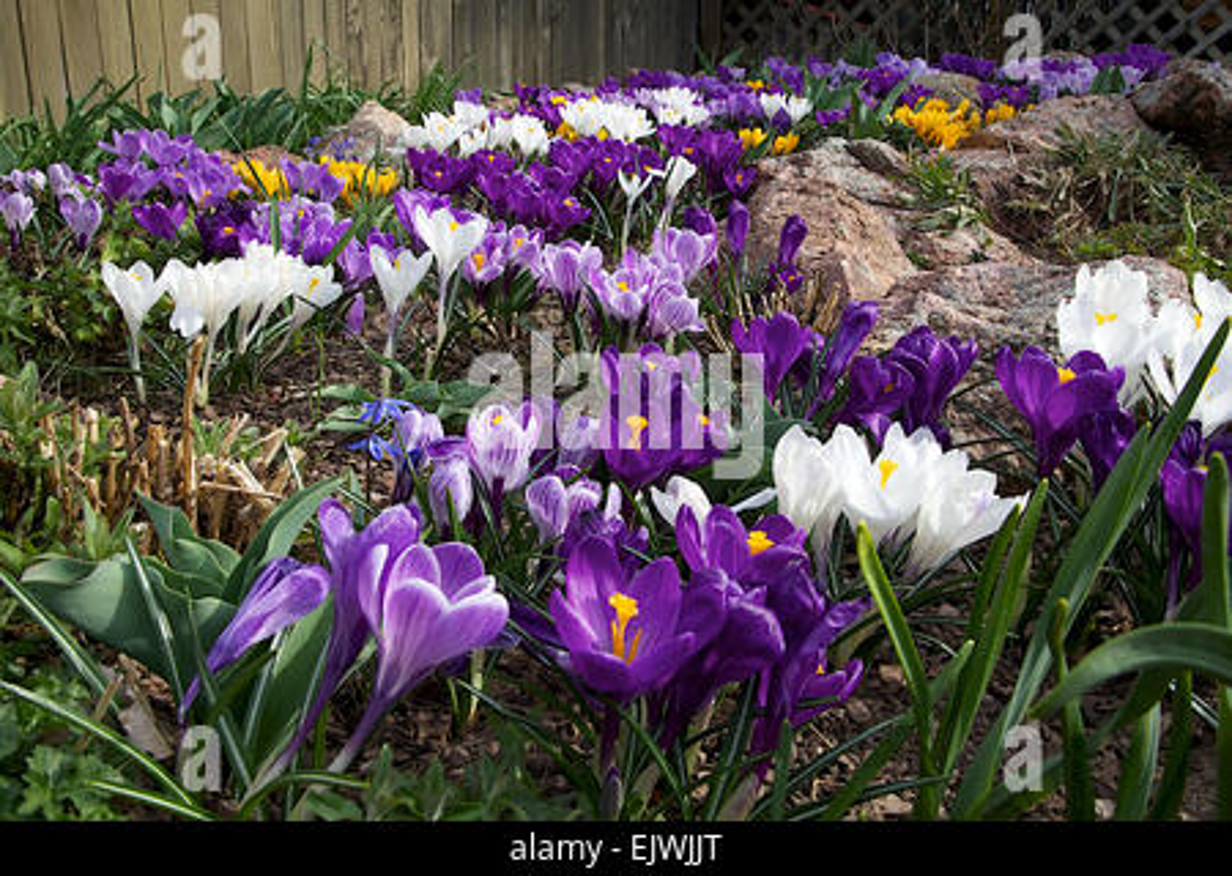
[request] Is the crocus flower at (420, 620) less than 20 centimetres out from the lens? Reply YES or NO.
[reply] NO
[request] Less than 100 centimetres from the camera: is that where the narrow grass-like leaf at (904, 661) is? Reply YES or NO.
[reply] YES
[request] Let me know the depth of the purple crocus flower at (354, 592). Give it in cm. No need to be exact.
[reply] 58 centimetres
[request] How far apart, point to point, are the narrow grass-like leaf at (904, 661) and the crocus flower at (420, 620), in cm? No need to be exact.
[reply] 17 centimetres
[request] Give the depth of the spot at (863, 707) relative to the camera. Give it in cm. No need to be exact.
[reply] 73 centimetres
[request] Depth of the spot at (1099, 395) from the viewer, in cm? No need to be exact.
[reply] 71 centimetres
